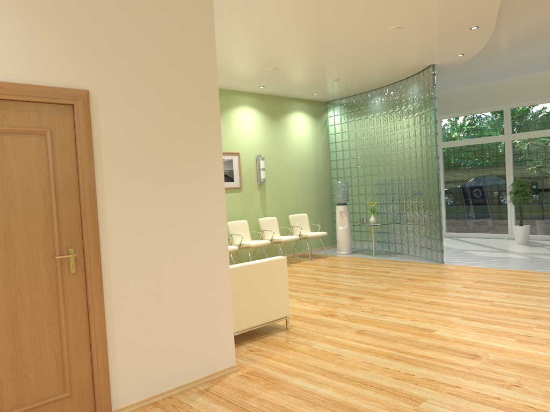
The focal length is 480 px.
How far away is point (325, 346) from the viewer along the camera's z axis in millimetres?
4250

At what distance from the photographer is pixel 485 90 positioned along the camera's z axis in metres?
10.8

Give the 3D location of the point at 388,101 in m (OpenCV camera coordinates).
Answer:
(2.24, -2.08, 9.45)

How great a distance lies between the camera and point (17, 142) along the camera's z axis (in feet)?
9.02

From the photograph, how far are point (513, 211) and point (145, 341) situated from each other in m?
9.64

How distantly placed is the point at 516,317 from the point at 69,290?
4.17 m

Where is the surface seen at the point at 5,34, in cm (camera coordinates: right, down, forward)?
(-153, -98, 271)

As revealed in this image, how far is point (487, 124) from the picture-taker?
10902 mm

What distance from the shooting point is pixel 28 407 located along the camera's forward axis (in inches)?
109

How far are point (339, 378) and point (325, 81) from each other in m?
6.37

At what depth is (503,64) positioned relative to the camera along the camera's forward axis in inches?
350

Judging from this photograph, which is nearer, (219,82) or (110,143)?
(110,143)

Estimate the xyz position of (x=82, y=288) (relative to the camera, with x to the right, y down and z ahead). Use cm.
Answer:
(-121, 52, 299)

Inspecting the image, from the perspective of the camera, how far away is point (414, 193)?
8.88 meters

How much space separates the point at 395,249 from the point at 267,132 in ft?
11.4

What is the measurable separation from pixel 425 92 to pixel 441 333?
16.8 feet

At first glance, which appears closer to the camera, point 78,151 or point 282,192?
point 78,151

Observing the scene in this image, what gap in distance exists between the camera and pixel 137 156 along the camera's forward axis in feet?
10.7

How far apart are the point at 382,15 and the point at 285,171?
481 centimetres

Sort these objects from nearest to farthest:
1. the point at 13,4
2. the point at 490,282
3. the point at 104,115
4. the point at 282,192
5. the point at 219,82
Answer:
the point at 13,4 → the point at 104,115 → the point at 490,282 → the point at 219,82 → the point at 282,192

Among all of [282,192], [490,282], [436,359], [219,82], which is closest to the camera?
[436,359]

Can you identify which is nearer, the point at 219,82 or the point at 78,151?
the point at 78,151

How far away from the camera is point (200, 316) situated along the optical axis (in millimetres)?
3579
